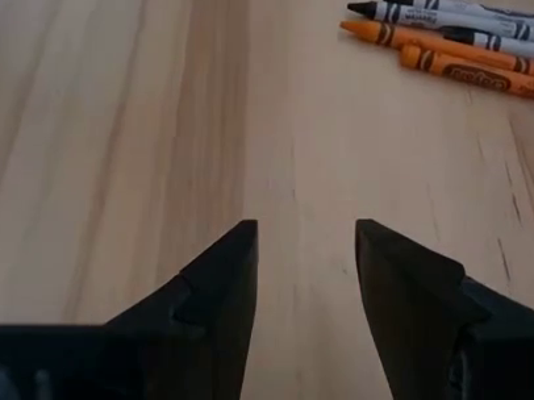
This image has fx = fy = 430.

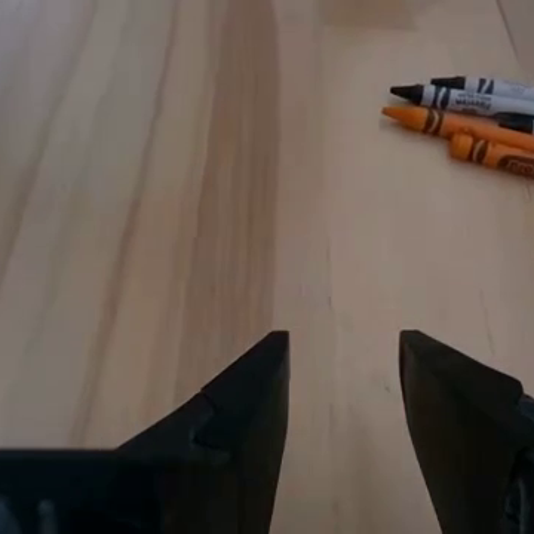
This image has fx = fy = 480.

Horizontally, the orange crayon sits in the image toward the right.
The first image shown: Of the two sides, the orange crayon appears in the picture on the right.
